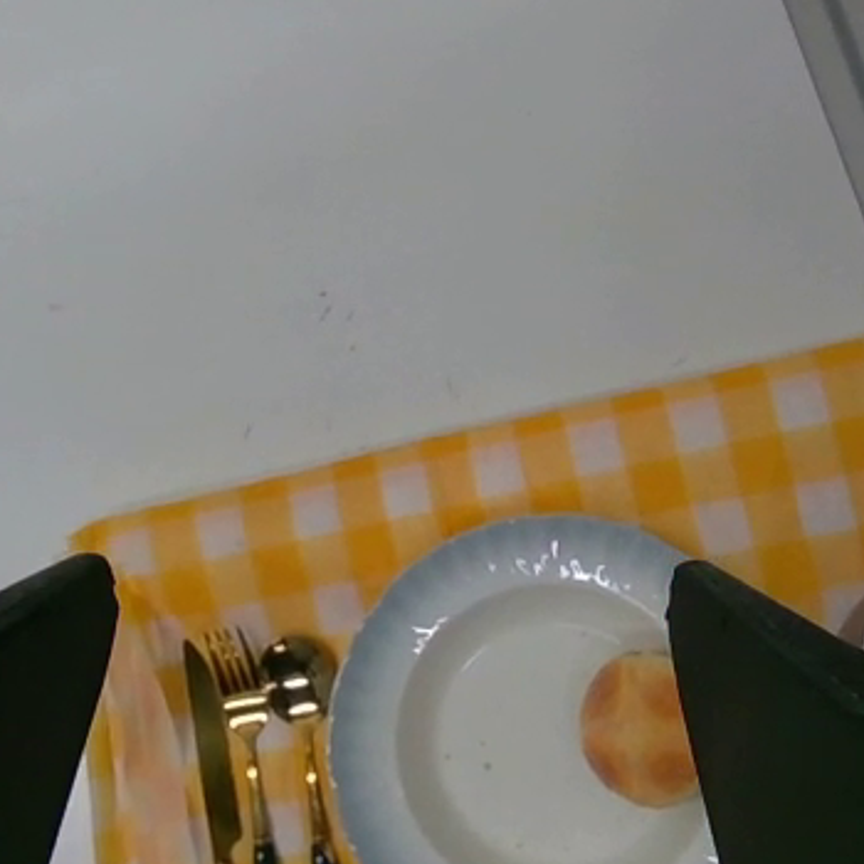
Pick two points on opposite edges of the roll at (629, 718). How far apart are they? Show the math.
Real span ≈ 6.5 cm
Endpoints: (617, 657), (648, 806)
Apparent span = √((648 - 617)² + (806 - 657)²) = 152 px
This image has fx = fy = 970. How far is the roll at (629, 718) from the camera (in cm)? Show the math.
Distance = focal length · real span / apparent span = 970 · 6.5 / 152 = 41.5 cm
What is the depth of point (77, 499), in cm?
54.9
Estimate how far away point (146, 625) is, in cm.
50.1
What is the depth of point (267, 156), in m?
0.58
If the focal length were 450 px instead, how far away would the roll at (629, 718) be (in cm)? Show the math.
Distance = focal length · real span / apparent span = 450 · 6.5 / 152 = 19.2 cm
